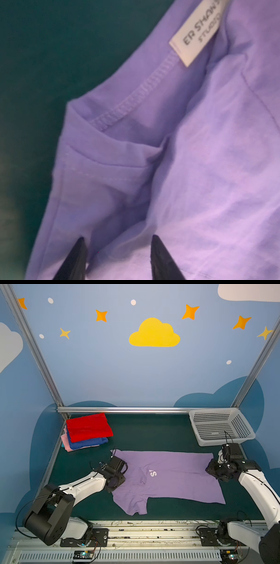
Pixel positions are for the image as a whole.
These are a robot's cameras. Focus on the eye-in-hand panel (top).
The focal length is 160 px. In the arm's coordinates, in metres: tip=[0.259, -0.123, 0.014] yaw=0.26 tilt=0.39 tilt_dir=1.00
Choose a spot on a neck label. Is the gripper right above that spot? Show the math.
Neck label: at (195, 28)
Spot straight below the gripper: (118, 239)
Gap right in the image ~ 0.041 m
Gap up in the image ~ 0.107 m
Image right, in the arm's axes = (cos(yaw), sin(yaw)) = (cos(0.26), sin(0.26)) = (0.966, 0.257)
Image up, in the arm's axes = (-sin(yaw), cos(yaw)) = (-0.257, 0.966)
Move = gap right * image right + gap up * image up = 0.041 * (0.966, 0.257) + 0.107 * (-0.257, 0.966) = (0.012, 0.114) m
Target = tip + move = (0.259, -0.123) + (0.012, 0.114) = (0.271, -0.009) m
Distance to move = sqrt(0.012**2 + 0.114**2) = 0.115 m
Lined up (within 0.02 m)? 0.115 >= 0.02, so no
